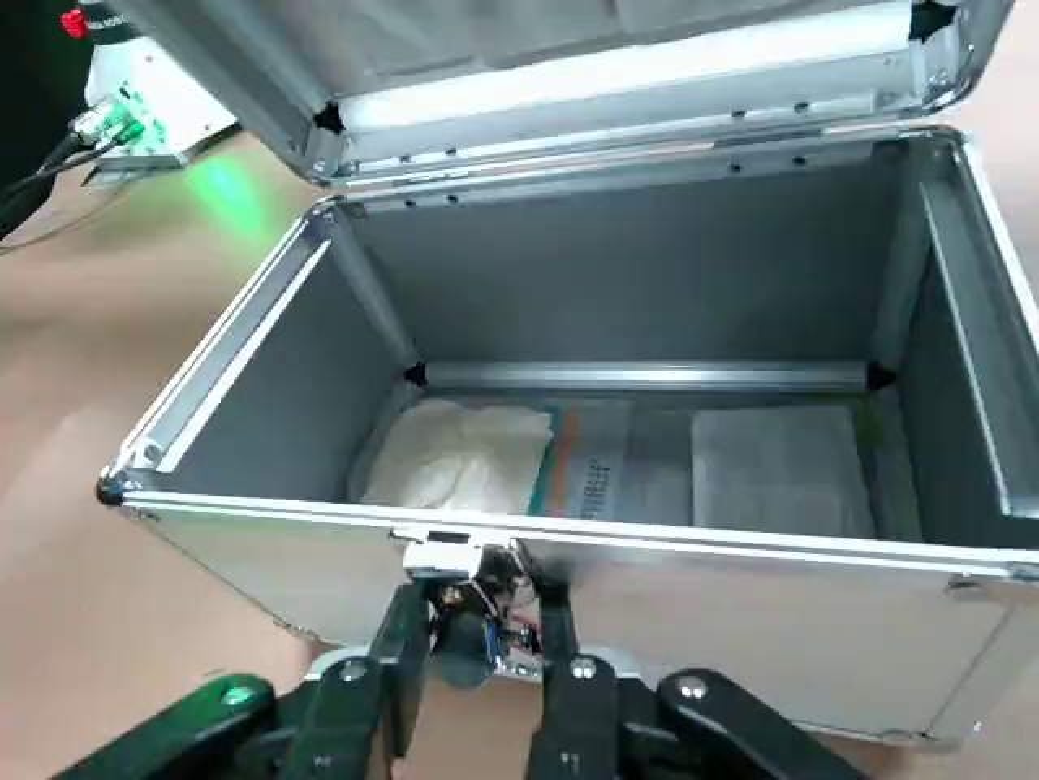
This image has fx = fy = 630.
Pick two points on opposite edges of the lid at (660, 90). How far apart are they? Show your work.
Real size ~ 25.9 cm
Edge pixels: (210, 90), (968, 90)
Apparent size = 968 - 210 = 758 px
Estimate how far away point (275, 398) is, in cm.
24.3
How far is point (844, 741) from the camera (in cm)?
19.9
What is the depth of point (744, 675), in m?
0.17
